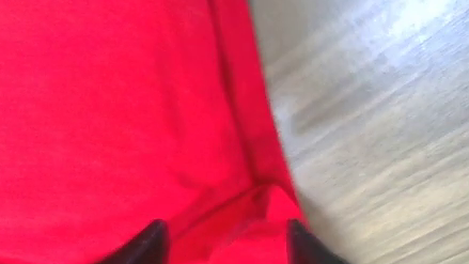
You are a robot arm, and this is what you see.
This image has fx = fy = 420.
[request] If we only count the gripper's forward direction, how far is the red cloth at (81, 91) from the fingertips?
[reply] 5.3cm
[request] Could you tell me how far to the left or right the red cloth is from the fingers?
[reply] left by 5.8cm
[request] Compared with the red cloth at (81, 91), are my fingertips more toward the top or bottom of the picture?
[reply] bottom
